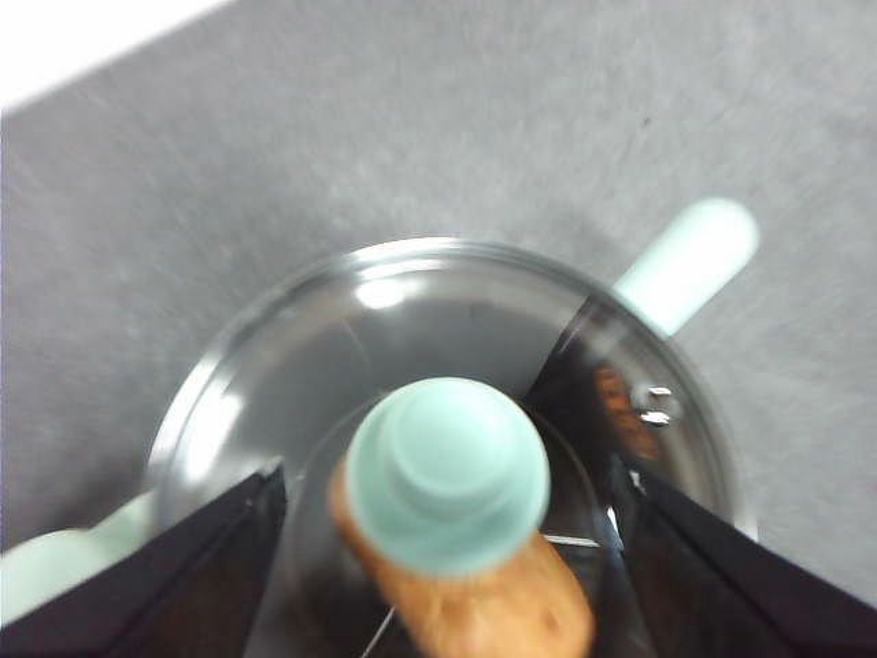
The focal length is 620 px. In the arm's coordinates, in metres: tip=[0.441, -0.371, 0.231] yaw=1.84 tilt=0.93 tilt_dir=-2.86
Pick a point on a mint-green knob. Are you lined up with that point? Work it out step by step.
Mint-green knob: at (448, 474)
Where the gripper would land if lowered straight down: (454, 489)
Offset right in the image ≈ -0.001 m
Offset up in the image ≈ 0.002 m
Image right, in the arm's axes = (cos(yaw), sin(yaw)) = (cos(1.84), sin(1.84)) = (-0.266, 0.964)
Image up, in the arm's axes = (-sin(yaw), cos(yaw)) = (-0.964, -0.266)
Move = offset right · image right + offset up · image up = -0.001 · (-0.266, 0.964) + 0.002 · (-0.964, -0.266) = (-0.002, -0.001) m
New position = tip + move = (0.441, -0.371) + (-0.002, -0.001) = (0.439, -0.372) m
Distance to move = √((-0.002)² + (-0.001)²) = 0.002 m
Lined up (within 0.02 m)? 0.002 < 0.02, so yes
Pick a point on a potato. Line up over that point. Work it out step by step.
Potato: at (474, 605)
Where the gripper would land if lowered straight down: (454, 489)
Offset right in the image ≈ 0.004 m
Offset up in the image ≈ -0.013 m
Image right, in the arm's axes = (cos(yaw), sin(yaw)) = (cos(1.84), sin(1.84)) = (-0.266, 0.964)
Image up, in the arm's axes = (-sin(yaw), cos(yaw)) = (-0.964, -0.266)
Move = offset right · image right + offset up · image up = 0.004 · (-0.266, 0.964) + (-0.013) · (-0.964, -0.266) = (0.011, 0.007) m
New position = tip + move = (0.441, -0.371) + (0.011, 0.007) = (0.452, -0.364) m
Distance to move = √(0.011² + 0.007²) = 0.013 m
Lined up to begin with (within 0.02 m)? 0.013 < 0.02, so yes
